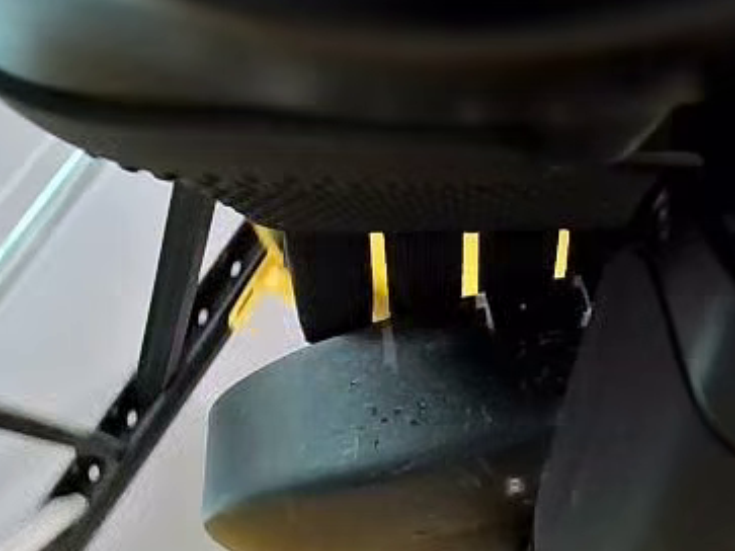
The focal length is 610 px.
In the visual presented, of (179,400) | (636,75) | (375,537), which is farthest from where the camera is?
(179,400)

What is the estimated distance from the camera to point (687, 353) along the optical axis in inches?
1.87

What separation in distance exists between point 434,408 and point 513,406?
0.01 m

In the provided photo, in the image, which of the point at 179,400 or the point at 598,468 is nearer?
the point at 598,468

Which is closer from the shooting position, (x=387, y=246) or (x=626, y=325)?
(x=626, y=325)

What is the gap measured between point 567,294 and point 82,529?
0.59 meters

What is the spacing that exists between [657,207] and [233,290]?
0.63 meters

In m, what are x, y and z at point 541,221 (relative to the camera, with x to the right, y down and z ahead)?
(0.021, -0.006, 0.074)

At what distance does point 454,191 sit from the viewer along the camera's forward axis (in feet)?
0.24

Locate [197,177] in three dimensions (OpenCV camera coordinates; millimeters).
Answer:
(-17, -9, 68)

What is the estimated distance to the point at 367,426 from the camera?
103 mm

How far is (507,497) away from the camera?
89mm

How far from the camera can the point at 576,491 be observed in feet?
0.21

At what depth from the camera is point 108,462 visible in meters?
0.58

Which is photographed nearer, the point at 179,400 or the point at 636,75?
the point at 636,75

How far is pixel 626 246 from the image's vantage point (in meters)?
0.06

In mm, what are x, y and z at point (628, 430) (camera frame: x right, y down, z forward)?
(25, 15, 55)

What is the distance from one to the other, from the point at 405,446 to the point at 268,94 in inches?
2.41

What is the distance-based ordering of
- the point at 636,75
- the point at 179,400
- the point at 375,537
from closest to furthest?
the point at 636,75 → the point at 375,537 → the point at 179,400

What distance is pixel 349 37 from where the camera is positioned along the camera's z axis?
48 mm

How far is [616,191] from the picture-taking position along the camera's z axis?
64 mm

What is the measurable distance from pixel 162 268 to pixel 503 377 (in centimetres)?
52.3
